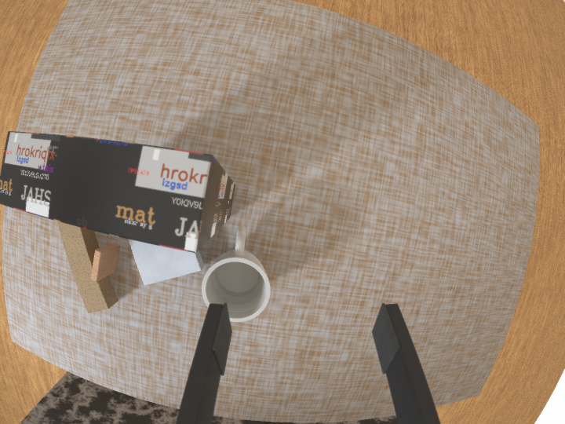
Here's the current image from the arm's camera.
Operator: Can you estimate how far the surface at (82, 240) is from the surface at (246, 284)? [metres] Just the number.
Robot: 0.231
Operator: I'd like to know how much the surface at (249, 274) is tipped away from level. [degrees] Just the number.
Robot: 0
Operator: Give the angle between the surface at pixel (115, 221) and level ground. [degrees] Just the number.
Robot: 0
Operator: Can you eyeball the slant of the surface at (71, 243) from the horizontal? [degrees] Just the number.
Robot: 0
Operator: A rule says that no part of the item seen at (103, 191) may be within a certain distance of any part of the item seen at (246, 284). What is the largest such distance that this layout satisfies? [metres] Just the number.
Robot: 0.015
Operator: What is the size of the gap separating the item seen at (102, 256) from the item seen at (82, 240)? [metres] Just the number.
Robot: 0.006
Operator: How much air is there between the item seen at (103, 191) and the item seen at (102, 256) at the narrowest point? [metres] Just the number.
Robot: 0.066
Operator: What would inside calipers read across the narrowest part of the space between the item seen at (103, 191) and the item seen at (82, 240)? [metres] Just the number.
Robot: 0.077
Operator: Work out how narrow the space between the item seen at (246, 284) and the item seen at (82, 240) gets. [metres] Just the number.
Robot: 0.153
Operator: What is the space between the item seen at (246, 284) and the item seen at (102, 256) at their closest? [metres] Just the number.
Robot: 0.135
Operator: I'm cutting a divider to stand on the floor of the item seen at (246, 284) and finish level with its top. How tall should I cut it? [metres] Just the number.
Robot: 0.072
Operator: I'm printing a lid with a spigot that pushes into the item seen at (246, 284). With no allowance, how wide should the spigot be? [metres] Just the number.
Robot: 0.064
